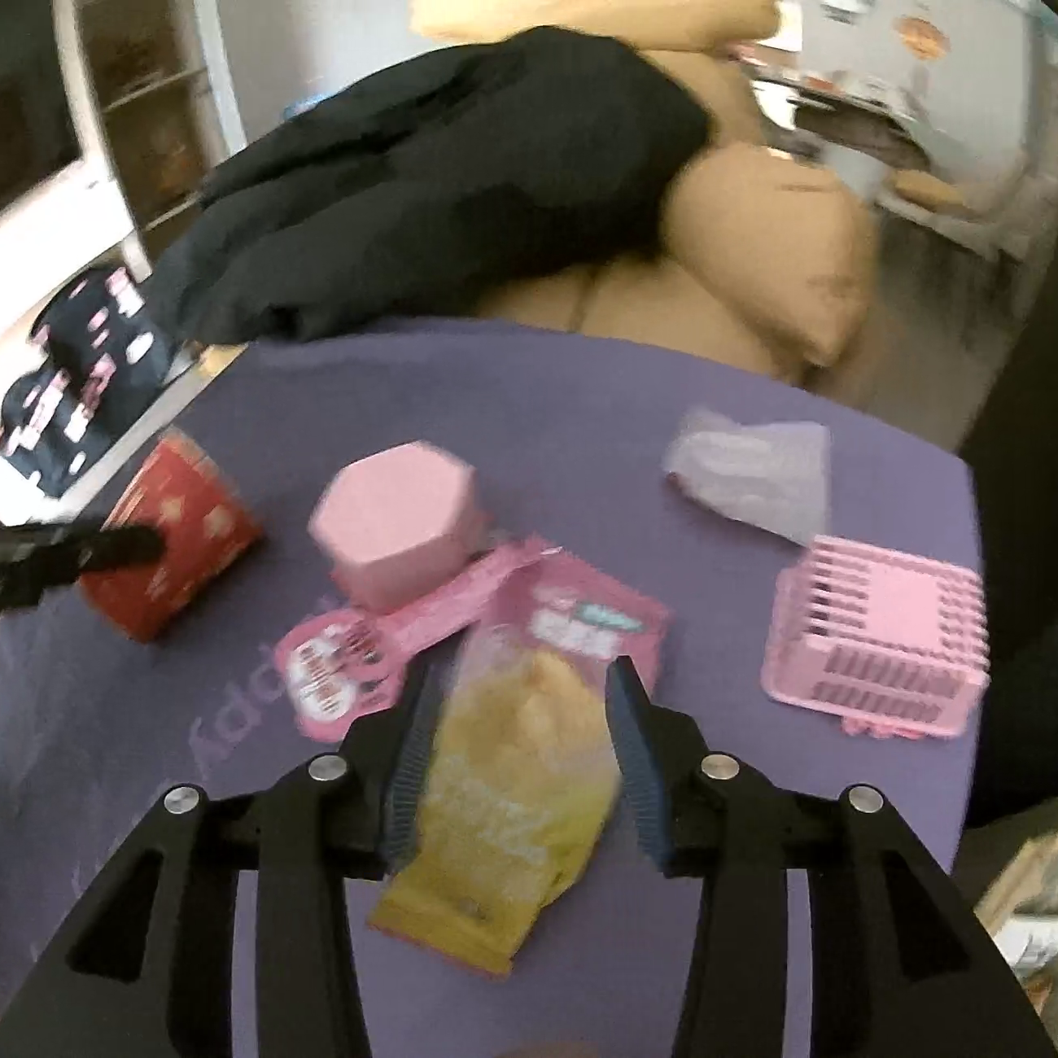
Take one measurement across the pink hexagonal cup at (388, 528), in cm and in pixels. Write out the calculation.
Actual size ≈ 6.1 cm
Edges: (330, 559), (475, 485)
Size in pixels = sqrt((475 - 330)^2 + (559 - 485)^2) = 163 px
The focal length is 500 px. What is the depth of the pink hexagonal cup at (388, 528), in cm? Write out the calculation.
Distance from the camera = focal length * actual size / size in pixels = 500 * 6.1 / 163 = 18.7 cm
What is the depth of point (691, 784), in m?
0.07
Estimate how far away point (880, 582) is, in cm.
13.3
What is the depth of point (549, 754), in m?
0.13
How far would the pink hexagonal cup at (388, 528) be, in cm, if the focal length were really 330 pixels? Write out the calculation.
Distance from the camera = focal length * actual size / size in pixels = 330 * 6.1 / 163 = 12.3 cm
